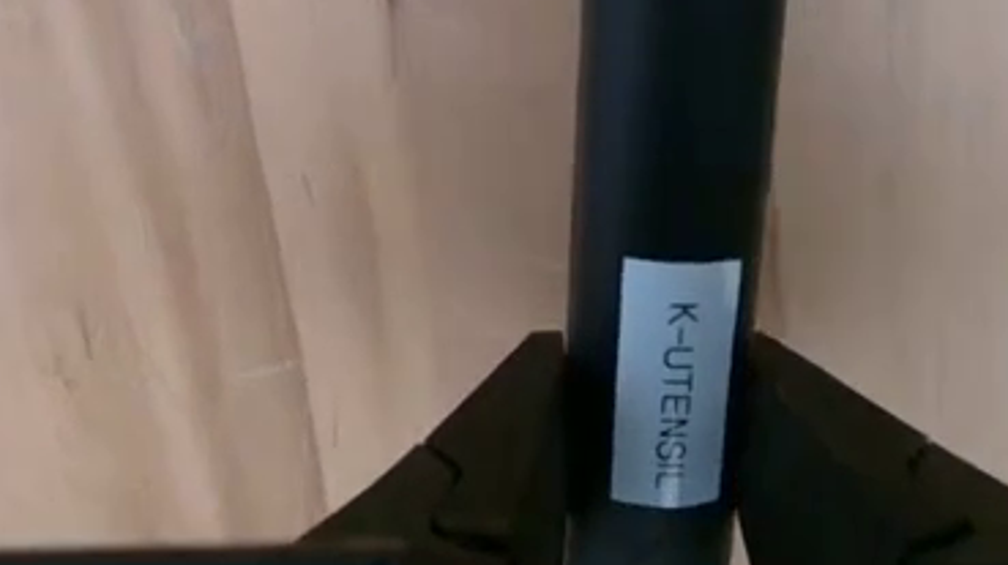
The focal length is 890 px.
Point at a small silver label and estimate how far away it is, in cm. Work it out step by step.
Pixel: (681, 296)
Edge pixels: (668, 509), (682, 263)
Size in pixels = √((682 − 668)² + (509 − 263)²) = 246 px
Real size ≈ 2.6 cm
Distance = focal length × real size ÷ size in pixels = 890 × 2.6 ÷ 246 = 9.4 cm
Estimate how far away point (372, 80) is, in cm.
11.8
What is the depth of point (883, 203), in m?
0.115
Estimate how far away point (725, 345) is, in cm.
9.1
